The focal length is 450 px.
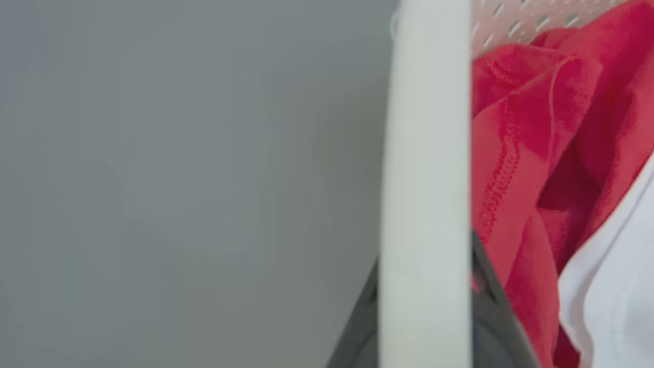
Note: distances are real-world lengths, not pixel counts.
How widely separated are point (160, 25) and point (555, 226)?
0.186 m

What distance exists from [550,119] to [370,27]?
0.122 metres

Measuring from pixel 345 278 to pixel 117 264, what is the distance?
0.293 ft

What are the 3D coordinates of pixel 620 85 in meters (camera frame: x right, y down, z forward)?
(0.090, -0.032, 0.125)

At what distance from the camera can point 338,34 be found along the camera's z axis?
21.3 cm

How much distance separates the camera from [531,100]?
0.114 meters

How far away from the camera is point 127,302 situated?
0.611 ft

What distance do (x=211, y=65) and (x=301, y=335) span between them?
0.123 metres

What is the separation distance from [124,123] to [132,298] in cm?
7.2

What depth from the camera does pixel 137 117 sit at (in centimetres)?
20.5

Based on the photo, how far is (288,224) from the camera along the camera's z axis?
0.629 feet

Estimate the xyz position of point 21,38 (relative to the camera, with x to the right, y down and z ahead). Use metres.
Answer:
(-0.128, -0.061, 0.216)

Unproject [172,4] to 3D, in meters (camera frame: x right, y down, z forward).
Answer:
(-0.067, -0.080, 0.218)

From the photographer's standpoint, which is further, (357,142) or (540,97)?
(357,142)

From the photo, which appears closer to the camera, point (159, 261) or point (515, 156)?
point (515, 156)

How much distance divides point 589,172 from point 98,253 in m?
0.184

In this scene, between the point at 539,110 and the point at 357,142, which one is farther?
the point at 357,142

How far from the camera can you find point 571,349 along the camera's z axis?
0.360 ft

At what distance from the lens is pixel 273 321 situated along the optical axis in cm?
18.2

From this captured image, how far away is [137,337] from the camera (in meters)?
0.183

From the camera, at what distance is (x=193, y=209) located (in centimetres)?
19.4
